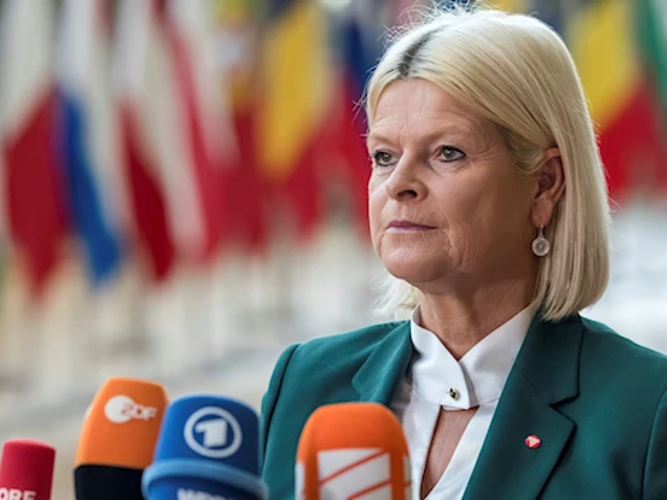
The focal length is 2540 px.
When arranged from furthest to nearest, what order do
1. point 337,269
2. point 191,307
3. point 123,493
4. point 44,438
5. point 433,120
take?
1. point 337,269
2. point 191,307
3. point 44,438
4. point 433,120
5. point 123,493

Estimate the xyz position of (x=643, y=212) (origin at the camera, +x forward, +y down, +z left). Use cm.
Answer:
(2416, -36, -295)

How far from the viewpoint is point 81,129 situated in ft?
43.0

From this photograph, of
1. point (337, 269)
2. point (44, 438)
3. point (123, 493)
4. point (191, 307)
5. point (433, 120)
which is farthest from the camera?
point (337, 269)

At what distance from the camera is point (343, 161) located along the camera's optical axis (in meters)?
16.5

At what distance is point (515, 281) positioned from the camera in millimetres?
4429

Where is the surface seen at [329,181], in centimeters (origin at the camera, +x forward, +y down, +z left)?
(1809, -49, 3)

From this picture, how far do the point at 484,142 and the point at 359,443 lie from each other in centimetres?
145

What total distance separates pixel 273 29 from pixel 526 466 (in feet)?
40.1

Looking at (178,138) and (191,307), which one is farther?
(191,307)

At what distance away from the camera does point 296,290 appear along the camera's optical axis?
19938 millimetres

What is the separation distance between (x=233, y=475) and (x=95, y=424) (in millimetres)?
496

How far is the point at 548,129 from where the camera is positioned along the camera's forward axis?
4.32m

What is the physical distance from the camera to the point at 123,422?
3008 millimetres

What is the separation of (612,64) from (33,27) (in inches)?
258

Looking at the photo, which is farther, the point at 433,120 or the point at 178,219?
the point at 178,219

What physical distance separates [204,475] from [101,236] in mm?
11186

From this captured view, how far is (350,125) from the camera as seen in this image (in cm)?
1648

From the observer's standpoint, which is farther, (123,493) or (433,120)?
(433,120)

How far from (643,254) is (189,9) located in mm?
10303

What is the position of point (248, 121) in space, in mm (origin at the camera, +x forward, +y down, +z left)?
(15767, -800, 530)

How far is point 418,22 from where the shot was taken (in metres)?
4.76

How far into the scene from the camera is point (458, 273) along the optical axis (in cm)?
425
